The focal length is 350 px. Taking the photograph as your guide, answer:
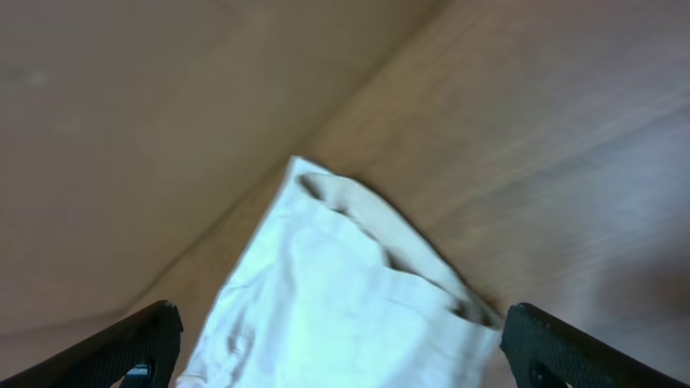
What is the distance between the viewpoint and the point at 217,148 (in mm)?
365

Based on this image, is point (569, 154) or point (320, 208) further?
point (320, 208)

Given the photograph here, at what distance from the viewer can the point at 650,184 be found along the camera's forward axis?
7.50 inches

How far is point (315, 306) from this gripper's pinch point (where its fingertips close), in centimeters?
28.2

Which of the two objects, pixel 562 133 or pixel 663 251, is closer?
pixel 663 251

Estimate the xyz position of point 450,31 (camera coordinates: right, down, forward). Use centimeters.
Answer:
(8.8, -13.0, 28.1)

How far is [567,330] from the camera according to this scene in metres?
0.073

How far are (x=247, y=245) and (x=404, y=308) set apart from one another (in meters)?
0.244

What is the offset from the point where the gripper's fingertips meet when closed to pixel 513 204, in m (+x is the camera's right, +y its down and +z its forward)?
(0.118, -0.027, 0.143)

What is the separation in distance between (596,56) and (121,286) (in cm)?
72.7

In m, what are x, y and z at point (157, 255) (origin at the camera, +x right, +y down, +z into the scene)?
(-0.292, 0.101, 0.554)

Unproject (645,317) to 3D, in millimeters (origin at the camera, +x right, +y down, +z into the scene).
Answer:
(164, 68, 187)

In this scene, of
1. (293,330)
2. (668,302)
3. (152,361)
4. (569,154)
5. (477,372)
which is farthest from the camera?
(293,330)

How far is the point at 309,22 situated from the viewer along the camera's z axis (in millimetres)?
268

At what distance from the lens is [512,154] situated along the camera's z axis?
24.1 cm

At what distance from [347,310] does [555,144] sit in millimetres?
223

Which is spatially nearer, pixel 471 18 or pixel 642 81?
pixel 642 81

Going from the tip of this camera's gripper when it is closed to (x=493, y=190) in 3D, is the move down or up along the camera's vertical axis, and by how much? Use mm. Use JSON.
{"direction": "up", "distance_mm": 37}

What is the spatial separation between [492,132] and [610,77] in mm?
74

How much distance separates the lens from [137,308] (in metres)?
0.720

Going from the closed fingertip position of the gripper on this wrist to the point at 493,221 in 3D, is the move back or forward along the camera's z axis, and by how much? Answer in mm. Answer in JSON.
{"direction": "forward", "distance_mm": 152}

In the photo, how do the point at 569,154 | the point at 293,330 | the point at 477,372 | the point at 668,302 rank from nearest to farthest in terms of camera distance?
the point at 668,302, the point at 569,154, the point at 477,372, the point at 293,330

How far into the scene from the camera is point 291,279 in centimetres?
38.4

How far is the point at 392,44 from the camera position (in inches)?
12.56

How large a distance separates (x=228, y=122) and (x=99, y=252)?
0.995ft

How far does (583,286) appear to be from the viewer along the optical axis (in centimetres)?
20.7

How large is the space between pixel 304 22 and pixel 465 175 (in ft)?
0.554
